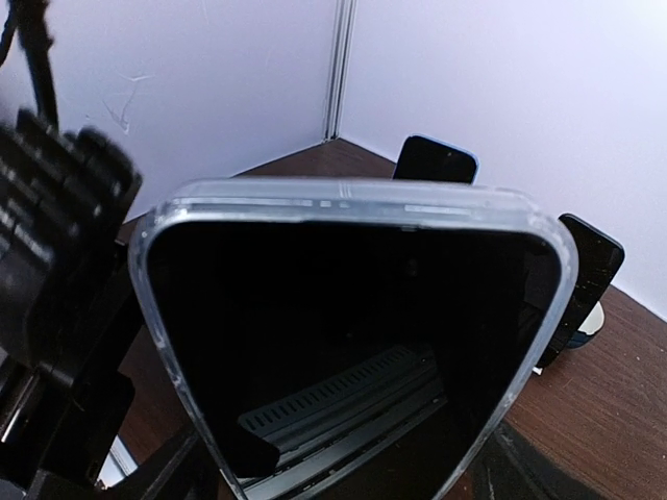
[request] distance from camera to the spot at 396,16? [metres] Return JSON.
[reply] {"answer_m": 0.645}
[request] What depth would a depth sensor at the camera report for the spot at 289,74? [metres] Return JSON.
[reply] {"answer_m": 0.701}
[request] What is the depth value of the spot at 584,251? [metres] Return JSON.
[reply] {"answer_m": 0.250}
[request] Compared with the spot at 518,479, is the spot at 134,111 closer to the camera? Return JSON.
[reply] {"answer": false}
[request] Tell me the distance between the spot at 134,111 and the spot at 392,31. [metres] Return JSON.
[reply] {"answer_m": 0.548}
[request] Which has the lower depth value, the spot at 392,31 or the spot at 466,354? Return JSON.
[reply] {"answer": "spot at 466,354"}
